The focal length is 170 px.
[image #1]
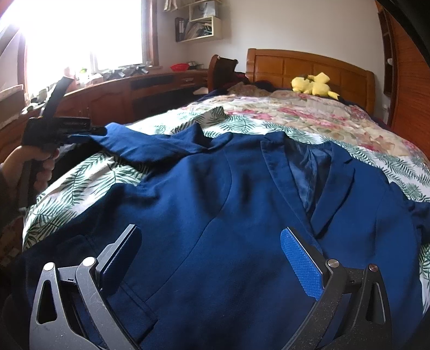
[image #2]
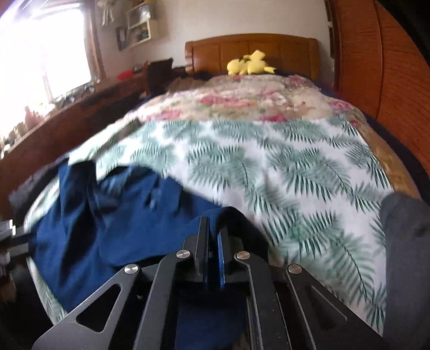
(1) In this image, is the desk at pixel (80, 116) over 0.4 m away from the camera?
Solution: yep
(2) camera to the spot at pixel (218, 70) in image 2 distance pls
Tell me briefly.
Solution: The depth is 1.534 m.
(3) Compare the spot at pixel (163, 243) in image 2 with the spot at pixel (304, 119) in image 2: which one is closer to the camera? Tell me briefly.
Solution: It looks like the spot at pixel (163, 243) in image 2 is nearer.
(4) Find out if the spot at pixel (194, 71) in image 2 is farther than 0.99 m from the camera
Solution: yep
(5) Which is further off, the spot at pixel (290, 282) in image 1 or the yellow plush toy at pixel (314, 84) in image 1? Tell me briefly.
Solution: I'd go with the yellow plush toy at pixel (314, 84) in image 1.
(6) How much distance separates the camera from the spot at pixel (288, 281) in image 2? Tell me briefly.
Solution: The depth is 0.057 m.
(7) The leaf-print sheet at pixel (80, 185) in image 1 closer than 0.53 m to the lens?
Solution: yep
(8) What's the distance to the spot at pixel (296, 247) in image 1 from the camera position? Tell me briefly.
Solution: Looks like 0.084 m.
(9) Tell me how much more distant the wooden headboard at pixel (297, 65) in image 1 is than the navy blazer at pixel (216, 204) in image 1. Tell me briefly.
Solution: Depth difference is 1.094 m.
